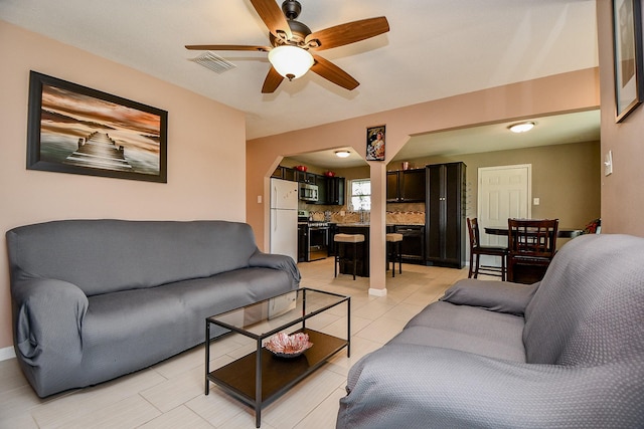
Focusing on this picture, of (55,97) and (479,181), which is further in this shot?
(479,181)

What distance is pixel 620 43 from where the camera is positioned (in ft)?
4.37

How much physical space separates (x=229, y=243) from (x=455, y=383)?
2.80 meters

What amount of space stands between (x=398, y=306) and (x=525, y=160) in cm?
450

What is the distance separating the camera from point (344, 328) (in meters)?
2.63

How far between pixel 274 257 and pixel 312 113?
2.06m

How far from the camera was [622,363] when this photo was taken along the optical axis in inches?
22.1

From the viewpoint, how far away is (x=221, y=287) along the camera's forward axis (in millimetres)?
2365

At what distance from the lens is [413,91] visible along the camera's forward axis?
3.21m

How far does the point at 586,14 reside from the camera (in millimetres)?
1971

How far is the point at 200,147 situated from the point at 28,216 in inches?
65.8

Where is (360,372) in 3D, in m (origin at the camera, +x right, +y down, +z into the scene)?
(0.11, 0.43, 0.77)

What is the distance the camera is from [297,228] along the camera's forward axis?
6152 millimetres

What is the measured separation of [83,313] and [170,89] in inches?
96.4

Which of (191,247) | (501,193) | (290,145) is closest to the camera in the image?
(191,247)

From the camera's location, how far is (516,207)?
5699 millimetres

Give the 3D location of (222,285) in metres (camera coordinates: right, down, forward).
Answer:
(-0.84, 0.60, 2.39)

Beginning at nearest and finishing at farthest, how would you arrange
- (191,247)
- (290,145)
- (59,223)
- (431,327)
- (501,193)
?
1. (431,327)
2. (59,223)
3. (191,247)
4. (290,145)
5. (501,193)

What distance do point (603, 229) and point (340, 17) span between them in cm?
217

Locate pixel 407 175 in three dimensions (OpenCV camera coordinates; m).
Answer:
(1.94, -0.89, 6.46)

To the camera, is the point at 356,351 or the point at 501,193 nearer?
the point at 356,351

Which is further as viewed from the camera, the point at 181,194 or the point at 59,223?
the point at 181,194

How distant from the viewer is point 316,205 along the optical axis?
777 cm
